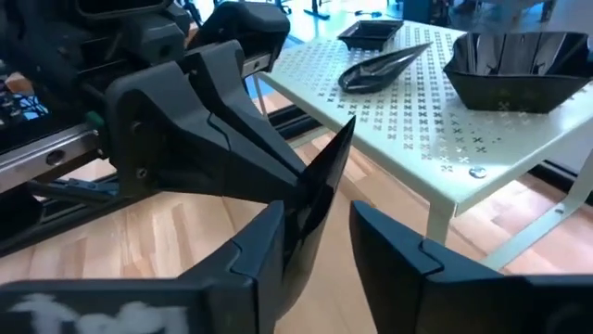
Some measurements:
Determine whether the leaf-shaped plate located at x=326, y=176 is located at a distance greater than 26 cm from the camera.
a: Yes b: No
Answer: b
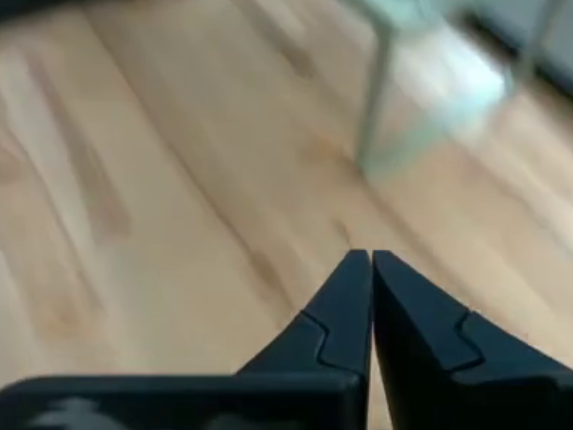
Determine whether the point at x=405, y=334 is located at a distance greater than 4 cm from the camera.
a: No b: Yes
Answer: b
